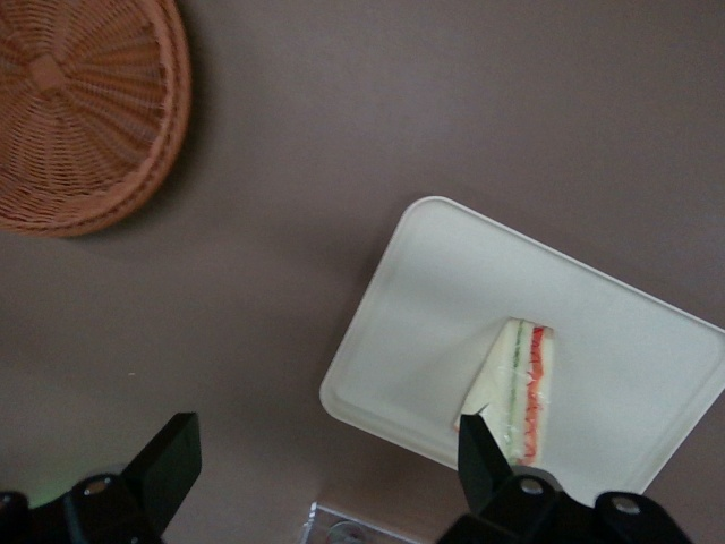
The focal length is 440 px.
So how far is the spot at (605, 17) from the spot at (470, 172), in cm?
Around 16.8 centimeters, point to point.
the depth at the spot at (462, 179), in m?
Depth: 0.418 meters.
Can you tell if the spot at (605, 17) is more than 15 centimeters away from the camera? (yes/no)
Yes
